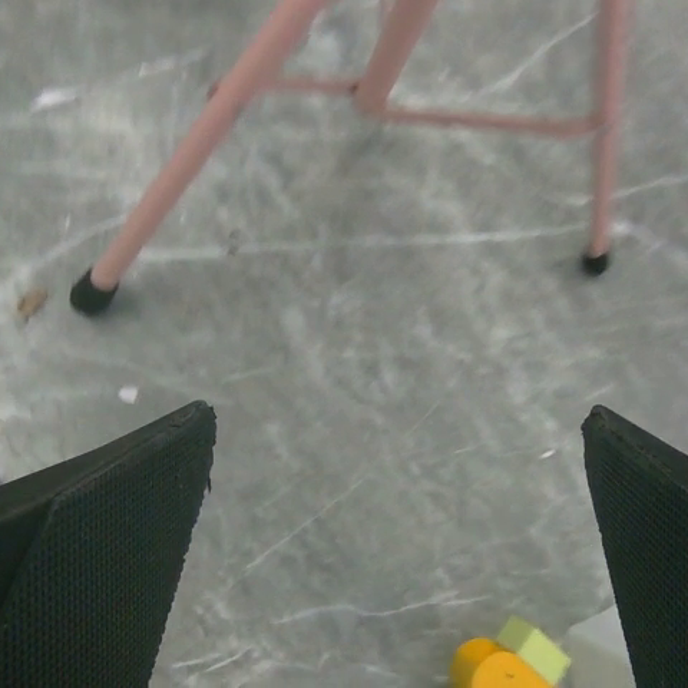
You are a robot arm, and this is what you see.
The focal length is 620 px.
Robot self-check: advance 10 mm in gripper direction; still short of the yellow-green block toy?
yes
What lateral offset separates the pink pole near (202,132) from the gripper's fingertips?
About 85 mm to the left.
Which way is the yellow-green block toy from the fingertips, left or right, and how far?
Roughly 66 mm to the right.
Tool tip moves 300 mm along its heading. Still short of the pink pole near (202,132) afterwards?
no
